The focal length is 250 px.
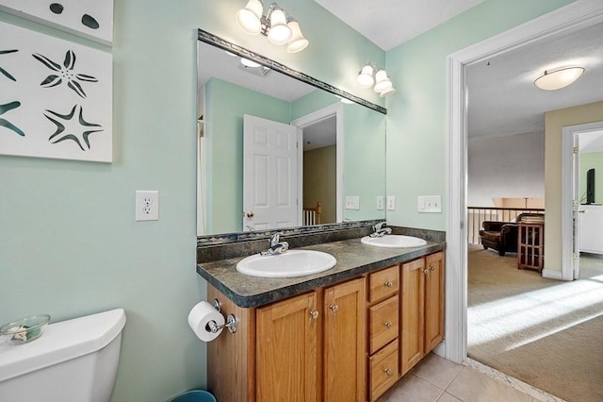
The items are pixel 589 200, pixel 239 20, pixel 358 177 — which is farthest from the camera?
pixel 589 200

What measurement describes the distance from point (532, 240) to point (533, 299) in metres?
1.58

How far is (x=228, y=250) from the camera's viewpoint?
1300 mm

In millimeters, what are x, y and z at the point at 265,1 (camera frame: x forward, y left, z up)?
(1434, 209, 1150)

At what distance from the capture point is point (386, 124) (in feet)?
7.27

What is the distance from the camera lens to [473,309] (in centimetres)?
257

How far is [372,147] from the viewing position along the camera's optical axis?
2156mm

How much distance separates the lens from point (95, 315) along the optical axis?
0.91 metres

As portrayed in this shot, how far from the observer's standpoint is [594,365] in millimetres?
1679

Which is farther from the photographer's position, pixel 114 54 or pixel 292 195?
pixel 292 195

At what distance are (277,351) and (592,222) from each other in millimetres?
7053

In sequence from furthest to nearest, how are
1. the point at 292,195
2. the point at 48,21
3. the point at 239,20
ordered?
the point at 292,195 → the point at 239,20 → the point at 48,21

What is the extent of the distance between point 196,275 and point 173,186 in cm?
43

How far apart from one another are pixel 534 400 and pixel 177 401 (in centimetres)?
190

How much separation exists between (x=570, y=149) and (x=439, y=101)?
10.3 feet

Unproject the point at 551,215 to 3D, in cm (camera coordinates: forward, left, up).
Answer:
(360, -363, -21)

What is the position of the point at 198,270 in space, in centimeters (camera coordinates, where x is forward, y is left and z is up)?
(116, 48, -32)

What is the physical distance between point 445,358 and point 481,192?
623 centimetres

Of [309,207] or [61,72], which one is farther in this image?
[309,207]

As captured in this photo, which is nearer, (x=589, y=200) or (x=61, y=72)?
(x=61, y=72)

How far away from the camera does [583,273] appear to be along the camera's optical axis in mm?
3826

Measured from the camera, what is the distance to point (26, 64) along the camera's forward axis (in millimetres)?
816

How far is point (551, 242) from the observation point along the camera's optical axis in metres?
3.60
